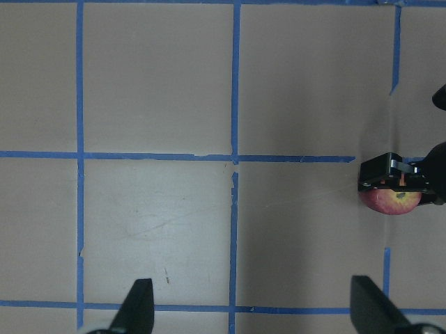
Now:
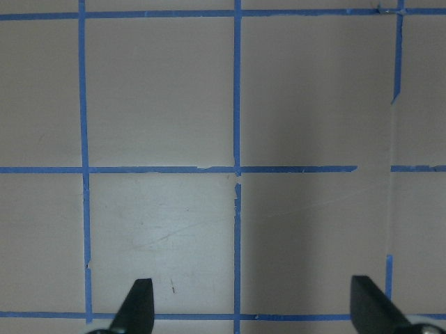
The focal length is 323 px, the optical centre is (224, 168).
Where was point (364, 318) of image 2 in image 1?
on the gripper
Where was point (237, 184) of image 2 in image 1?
[234, 173]
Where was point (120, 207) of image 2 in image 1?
[115, 194]
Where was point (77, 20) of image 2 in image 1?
[75, 4]
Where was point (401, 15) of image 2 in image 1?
[400, 7]
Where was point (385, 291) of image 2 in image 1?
[383, 285]
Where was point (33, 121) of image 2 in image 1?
[29, 105]
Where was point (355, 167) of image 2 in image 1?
[353, 158]
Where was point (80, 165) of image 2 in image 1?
[75, 150]
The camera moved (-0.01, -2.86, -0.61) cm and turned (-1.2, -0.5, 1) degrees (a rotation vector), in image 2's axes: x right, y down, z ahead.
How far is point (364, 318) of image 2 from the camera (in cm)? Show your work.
Match in image 1: it moves with the camera, so can't triangulate
Depth ~ 13.1 cm
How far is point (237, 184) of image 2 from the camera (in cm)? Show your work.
Match in image 1: (234, 173)
Lens distortion: small
Corrected for the turn = (234, 173) rotated by (1.2, 0.5, -1) degrees = (237, 166)
Shift in y = 166 - 184 = -18 px
Pixels from centre = 166 - 168 = -2 px
Depth = (focal length * move down - pixels from centre * move ahead) / shift = (323 * (-2.86) - (-2) * (-0.61)) / (-18) = (-923.78 - 1.22) / (-18) = -925 / (-18) = 51.4 cm
